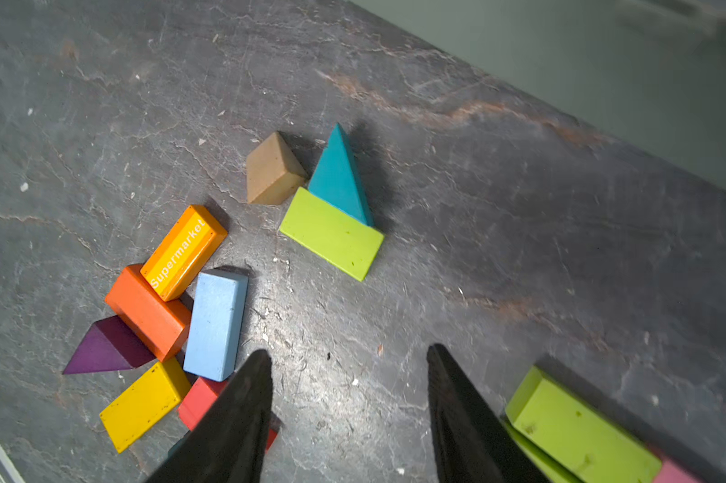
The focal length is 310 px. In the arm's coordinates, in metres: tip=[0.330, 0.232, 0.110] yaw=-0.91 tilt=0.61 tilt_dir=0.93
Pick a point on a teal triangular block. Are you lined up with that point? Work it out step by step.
Teal triangular block: pixel (337, 185)
Going straight down, the gripper lands at: (376, 309)
Offset right in the image ≈ -0.019 m
Offset up in the image ≈ 0.068 m
Image right, in the arm's axes = (cos(yaw), sin(yaw)) = (cos(-0.91), sin(-0.91)) = (0.614, -0.790)
Image up, in the arm's axes = (-sin(yaw), cos(yaw)) = (0.790, 0.614)
Move = offset right × image right + offset up × image up = -0.019 × (0.614, -0.790) + 0.068 × (0.790, 0.614) = (0.042, 0.057) m
New position = tip + move = (0.330, 0.232) + (0.042, 0.057) = (0.372, 0.289) m
Distance to move = √(0.042² + 0.057²) = 0.071 m
Lined up (within 0.02 m)? 0.071 ≥ 0.02, so no
